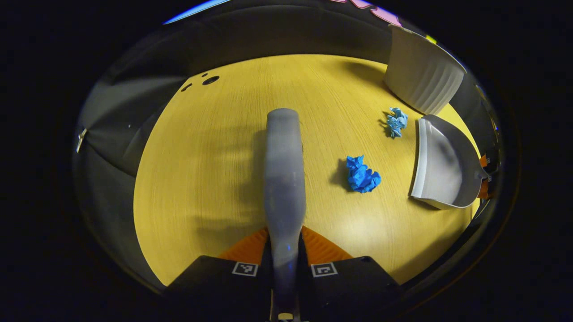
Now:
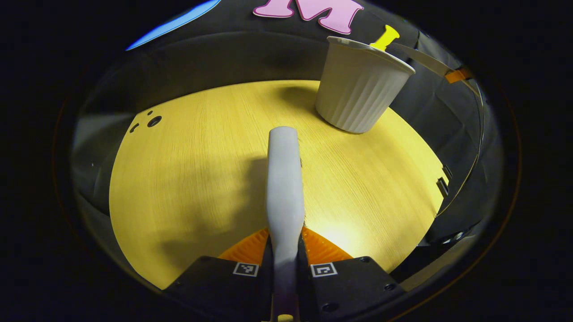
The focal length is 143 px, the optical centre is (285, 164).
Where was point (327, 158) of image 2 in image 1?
hidden
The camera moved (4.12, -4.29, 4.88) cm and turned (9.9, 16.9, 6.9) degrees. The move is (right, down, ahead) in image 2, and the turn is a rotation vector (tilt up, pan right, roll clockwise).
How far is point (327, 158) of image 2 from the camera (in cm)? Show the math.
In image 1: hidden, so can't triangulate
Depth by eye ≈ 27.0 cm
